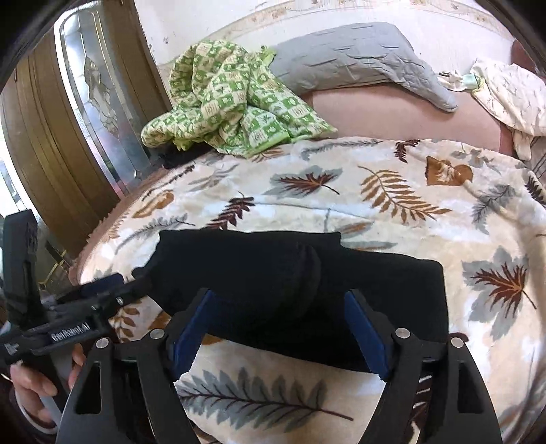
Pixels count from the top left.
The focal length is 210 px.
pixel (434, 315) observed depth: 15 cm
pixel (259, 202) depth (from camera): 38 cm
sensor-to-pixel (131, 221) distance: 49 cm
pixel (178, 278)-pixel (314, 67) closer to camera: Pixel (178, 278)
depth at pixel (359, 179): 37 cm
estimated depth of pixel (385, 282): 18 cm
